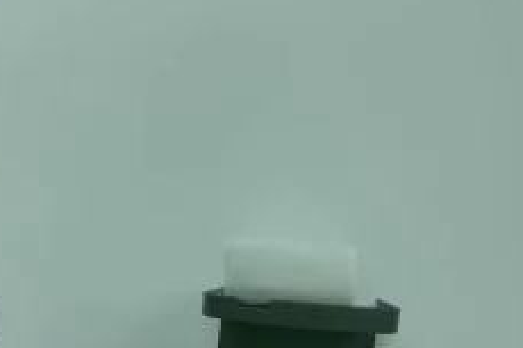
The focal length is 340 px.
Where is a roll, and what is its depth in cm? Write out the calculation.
Pixel: (289, 267)
Opposite edges: (223, 269), (355, 273)
Span in pixels = √((355 - 223)² + (273 - 269)²) = 132 px
Real span ≈ 10.5 cm
Distance from the camera = focal length · real span / span in pixels = 340 · 10.5 / 132 = 27.0 cm
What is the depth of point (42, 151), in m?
0.457
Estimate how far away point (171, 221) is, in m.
0.389
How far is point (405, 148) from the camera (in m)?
0.346
